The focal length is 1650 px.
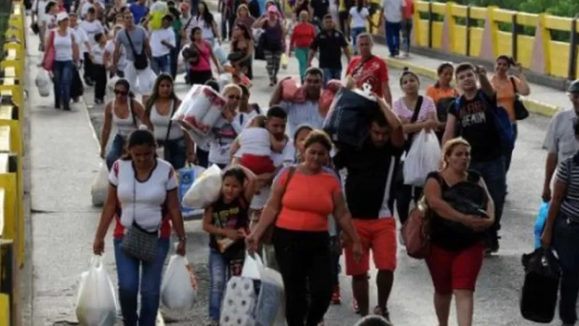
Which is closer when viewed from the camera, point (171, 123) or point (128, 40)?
point (171, 123)

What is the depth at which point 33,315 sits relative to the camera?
11.6 metres

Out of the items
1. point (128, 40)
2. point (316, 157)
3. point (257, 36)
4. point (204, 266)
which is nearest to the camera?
point (316, 157)

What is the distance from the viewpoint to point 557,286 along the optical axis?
10607 mm

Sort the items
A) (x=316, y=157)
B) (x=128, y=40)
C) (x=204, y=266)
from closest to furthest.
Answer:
(x=316, y=157) < (x=204, y=266) < (x=128, y=40)

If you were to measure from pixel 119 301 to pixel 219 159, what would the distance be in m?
3.43

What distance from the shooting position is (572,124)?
38.7ft

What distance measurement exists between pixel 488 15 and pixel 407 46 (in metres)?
4.42

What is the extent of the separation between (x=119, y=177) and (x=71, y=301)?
1933mm

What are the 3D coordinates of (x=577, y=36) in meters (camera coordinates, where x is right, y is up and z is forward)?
(4.74, 2.08, 27.15)

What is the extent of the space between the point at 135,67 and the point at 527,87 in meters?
8.75

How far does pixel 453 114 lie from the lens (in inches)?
512

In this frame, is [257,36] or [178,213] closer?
[178,213]

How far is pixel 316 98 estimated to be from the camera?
1413 cm

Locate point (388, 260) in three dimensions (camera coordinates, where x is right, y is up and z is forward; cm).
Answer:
(66, -65, 1107)

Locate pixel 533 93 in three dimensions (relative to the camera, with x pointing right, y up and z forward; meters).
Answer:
(3.97, 1.13, 26.93)

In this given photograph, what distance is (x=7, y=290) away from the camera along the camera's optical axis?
355 inches

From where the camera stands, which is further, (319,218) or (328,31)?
(328,31)

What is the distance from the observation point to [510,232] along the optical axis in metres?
15.2

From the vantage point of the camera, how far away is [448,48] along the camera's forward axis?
3422 centimetres

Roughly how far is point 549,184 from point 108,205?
336 cm

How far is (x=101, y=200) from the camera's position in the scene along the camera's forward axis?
16.5 metres

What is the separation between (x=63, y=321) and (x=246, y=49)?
1250cm
